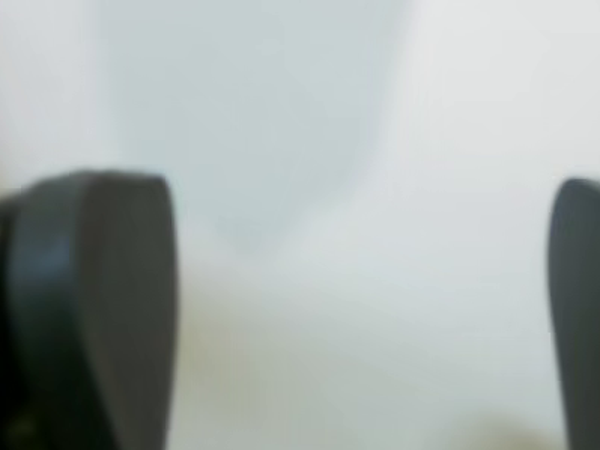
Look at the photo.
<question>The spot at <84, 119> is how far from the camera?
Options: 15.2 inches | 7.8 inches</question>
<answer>7.8 inches</answer>
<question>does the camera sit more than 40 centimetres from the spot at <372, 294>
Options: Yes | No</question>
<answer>No</answer>
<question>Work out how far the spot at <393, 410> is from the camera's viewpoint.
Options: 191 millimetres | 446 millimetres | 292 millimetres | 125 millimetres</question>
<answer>191 millimetres</answer>
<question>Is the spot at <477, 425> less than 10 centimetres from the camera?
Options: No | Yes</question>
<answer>No</answer>
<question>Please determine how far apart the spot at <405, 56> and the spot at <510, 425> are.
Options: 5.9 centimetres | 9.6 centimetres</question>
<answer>9.6 centimetres</answer>
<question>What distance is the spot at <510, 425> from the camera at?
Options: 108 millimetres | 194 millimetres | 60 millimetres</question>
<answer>194 millimetres</answer>
